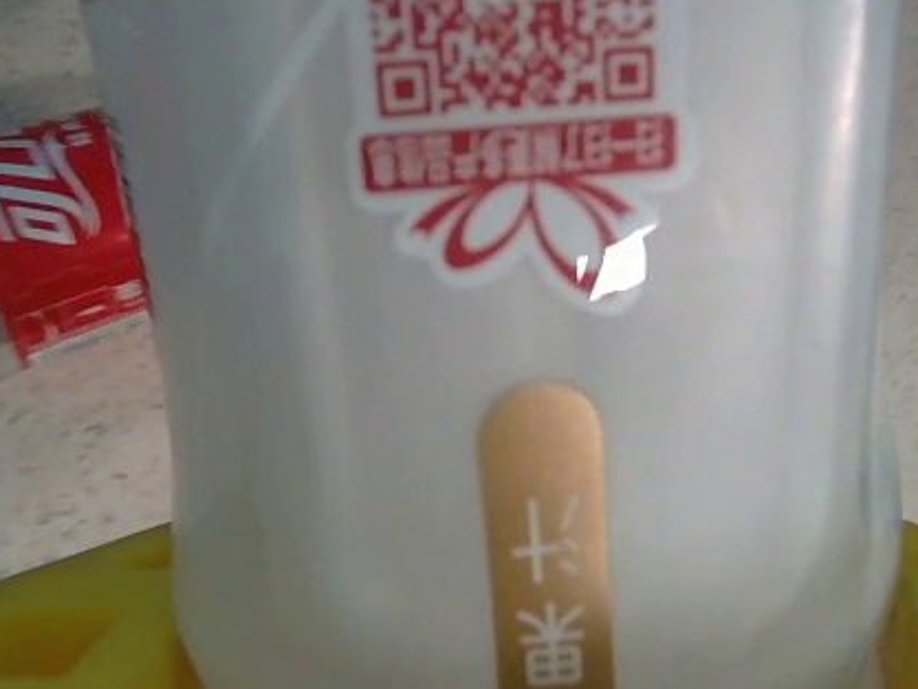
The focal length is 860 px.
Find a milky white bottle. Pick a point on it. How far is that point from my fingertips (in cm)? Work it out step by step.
Where the fingertips would meet: at (544, 568), depth ≈ 9.3 cm
Milky white bottle: at (533, 276), depth ≈ 4.5 cm
Ahead = object depth - fingertip depth = 4.5 - 9.3 = -4.8 cm
Right of the fingertips ≈ -0.1 cm
Down from the fingertips ≈ -3.3 cm
Distance = √(ahead² + right² + down²) = √((-4.8)² + (-0.1)² + (-3.3)²) = 5.8 cm
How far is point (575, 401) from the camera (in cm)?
4.6
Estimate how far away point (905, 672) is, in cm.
6.9
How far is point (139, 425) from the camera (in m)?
0.258
